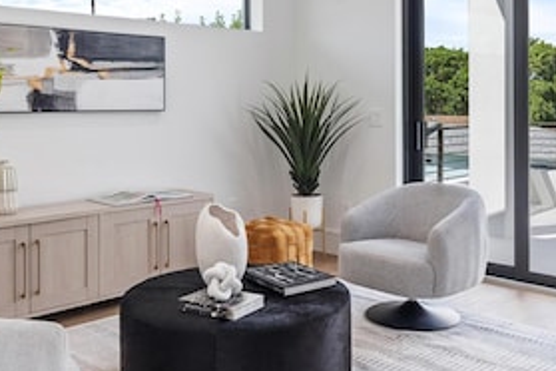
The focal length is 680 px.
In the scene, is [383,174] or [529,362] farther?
[383,174]

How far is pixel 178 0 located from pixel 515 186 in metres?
2.78

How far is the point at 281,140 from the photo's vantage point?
5.43m

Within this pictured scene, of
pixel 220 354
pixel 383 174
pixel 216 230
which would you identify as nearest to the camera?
pixel 220 354

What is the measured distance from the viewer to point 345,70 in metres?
5.43

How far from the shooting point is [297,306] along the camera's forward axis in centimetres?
278

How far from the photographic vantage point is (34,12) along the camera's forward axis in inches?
163

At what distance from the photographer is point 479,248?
366cm

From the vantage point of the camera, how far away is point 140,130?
474cm

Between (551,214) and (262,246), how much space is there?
76.2 inches

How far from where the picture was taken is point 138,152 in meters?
4.74

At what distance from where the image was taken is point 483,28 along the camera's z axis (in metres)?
4.77

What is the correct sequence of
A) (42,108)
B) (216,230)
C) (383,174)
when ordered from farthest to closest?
(383,174), (42,108), (216,230)

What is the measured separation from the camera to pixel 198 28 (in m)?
5.03

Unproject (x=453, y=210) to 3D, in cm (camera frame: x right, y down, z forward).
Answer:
(101, 13, 390)

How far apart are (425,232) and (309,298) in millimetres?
1351

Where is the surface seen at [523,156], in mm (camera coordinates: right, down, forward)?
(1667, -204, 4580)

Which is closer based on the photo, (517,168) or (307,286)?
(307,286)

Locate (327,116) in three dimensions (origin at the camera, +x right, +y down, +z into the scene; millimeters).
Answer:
(414, -578, 5578)

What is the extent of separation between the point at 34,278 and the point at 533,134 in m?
3.26

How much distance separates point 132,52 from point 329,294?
2481mm

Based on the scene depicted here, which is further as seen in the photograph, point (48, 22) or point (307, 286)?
point (48, 22)

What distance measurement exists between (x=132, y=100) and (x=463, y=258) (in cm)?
243
